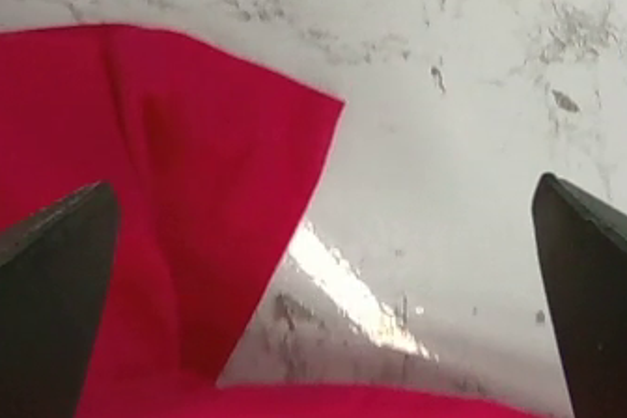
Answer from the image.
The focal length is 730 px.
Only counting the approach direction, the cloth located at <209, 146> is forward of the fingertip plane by 52 millimetres.
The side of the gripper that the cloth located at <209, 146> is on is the left.
